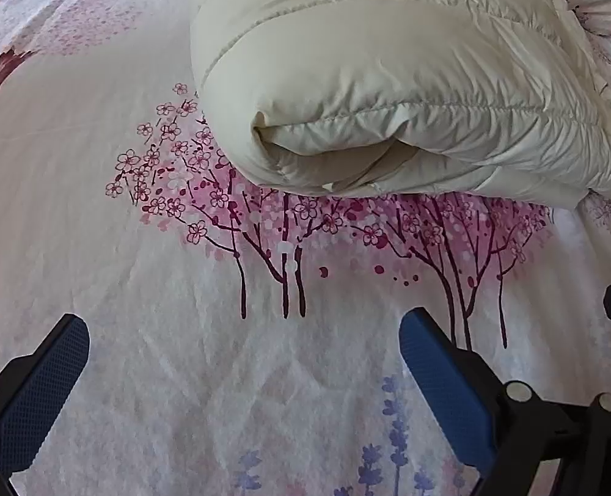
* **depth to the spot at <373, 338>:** 6 inches
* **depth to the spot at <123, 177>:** 6 inches
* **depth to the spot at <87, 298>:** 5 inches
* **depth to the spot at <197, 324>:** 5 inches
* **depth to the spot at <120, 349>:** 5 inches
